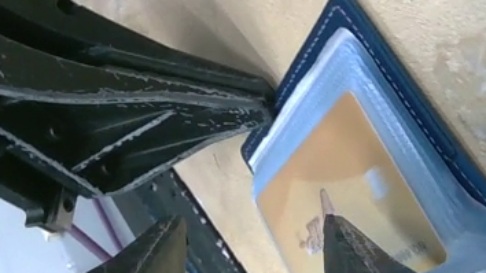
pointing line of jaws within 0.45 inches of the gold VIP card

Nope.

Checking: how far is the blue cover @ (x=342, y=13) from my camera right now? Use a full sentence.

The z-distance from the camera to the blue cover @ (x=342, y=13) is 6.3 inches.

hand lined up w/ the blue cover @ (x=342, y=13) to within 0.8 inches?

Nope.

